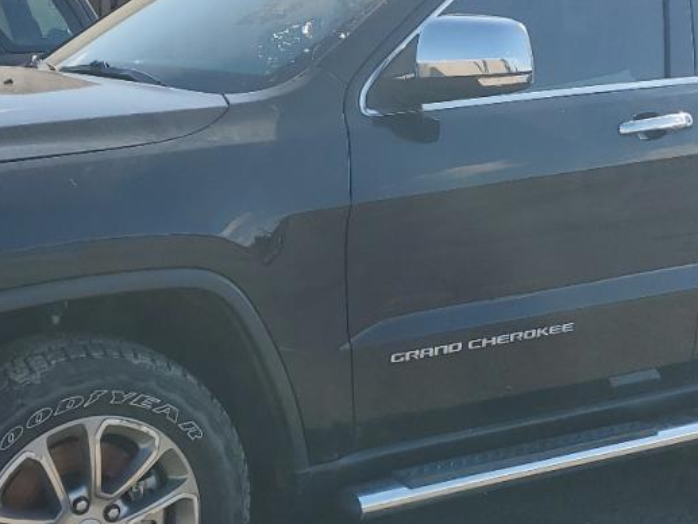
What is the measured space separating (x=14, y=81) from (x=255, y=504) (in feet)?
4.44

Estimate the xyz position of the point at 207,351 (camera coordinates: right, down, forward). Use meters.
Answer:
(-0.36, 0.22, 3.38)

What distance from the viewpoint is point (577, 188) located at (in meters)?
3.71

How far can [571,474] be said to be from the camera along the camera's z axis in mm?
4823

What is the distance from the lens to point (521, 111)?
3641 mm

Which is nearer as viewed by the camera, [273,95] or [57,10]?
[273,95]

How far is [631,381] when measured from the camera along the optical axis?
13.0ft

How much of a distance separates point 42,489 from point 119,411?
246mm

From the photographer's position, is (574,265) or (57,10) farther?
(57,10)

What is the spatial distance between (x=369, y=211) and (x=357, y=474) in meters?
0.68

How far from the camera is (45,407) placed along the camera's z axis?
2.92 meters

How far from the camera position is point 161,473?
3187 millimetres

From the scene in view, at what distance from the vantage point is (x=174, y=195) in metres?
3.09

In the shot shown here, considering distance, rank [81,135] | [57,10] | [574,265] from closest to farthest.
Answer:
[81,135]
[574,265]
[57,10]

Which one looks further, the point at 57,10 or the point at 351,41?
the point at 57,10

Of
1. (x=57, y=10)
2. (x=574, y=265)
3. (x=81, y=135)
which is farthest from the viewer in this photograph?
(x=57, y=10)

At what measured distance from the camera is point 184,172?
3.12 metres

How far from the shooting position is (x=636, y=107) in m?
3.87

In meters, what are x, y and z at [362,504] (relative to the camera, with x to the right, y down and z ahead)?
(0.03, 0.60, 3.34)

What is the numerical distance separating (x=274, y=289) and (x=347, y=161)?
1.23ft

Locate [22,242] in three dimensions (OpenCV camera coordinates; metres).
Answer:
(-0.70, -0.04, 2.88)

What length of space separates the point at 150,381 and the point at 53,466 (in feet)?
0.94

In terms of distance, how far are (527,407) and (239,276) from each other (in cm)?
101
